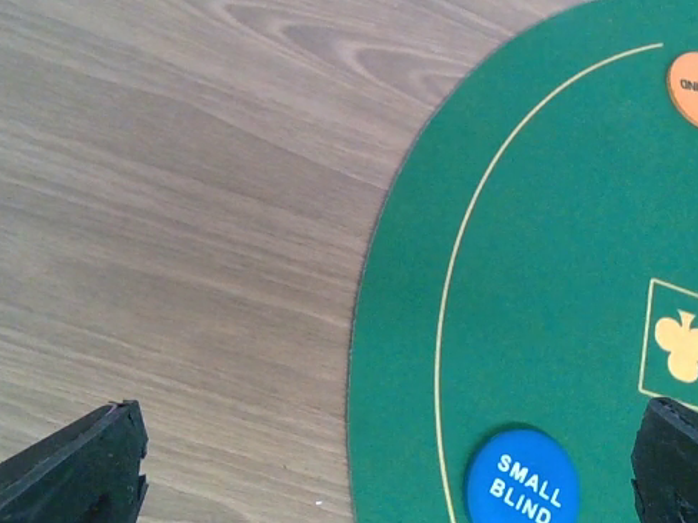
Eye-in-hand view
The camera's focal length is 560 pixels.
the spot at pixel 494,417 observed depth: 23.2 cm
deeper object, the spot at pixel 477,255 vs the spot at pixel 75,449: the spot at pixel 477,255
the spot at pixel 75,449 ↔ the spot at pixel 35,97 distance: 20.6 cm
depth at the spot at pixel 379,56: 26.9 cm
depth of the spot at pixel 637,169: 27.7 cm
measured depth of the spot at pixel 358,490: 21.6 cm
